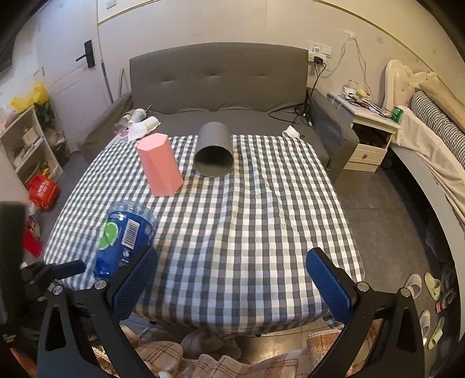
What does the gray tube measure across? 6.1 centimeters
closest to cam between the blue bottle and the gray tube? The blue bottle.
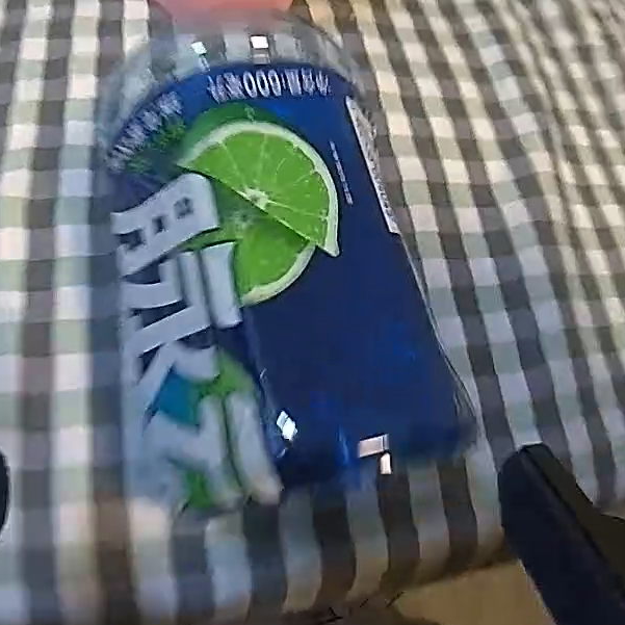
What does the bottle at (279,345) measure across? 5.7 centimeters
